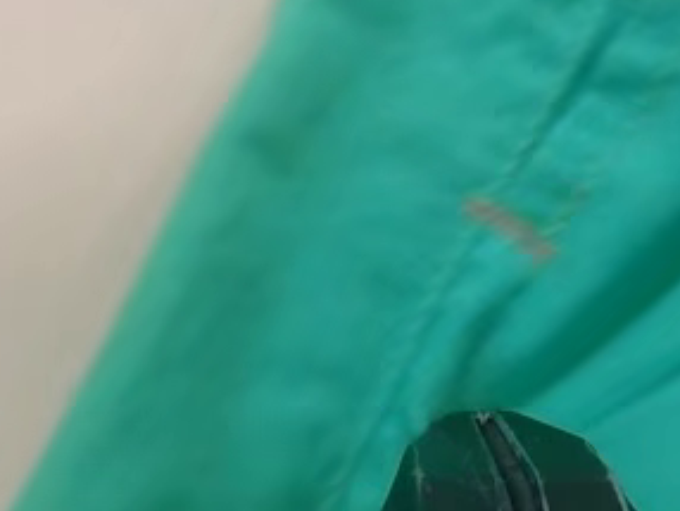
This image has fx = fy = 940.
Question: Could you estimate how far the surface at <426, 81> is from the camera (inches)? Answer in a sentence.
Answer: From the lens, the surface at <426, 81> is about 3.8 inches away.

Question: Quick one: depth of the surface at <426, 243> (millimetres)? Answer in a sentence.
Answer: The camera sees the surface at <426, 243> at a depth of 95 millimetres.

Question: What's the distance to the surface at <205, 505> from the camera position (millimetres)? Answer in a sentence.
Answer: From the viewpoint of this photo, the surface at <205, 505> is 84 millimetres away.

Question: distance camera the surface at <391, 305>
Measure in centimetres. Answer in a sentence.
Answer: The camera sees the surface at <391, 305> at a depth of 9.4 centimetres.

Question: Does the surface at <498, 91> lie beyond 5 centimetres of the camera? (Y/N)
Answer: Y

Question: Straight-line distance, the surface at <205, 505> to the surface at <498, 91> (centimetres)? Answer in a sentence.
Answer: A straight line from the surface at <205, 505> to the surface at <498, 91> would be 5.0 centimetres long.

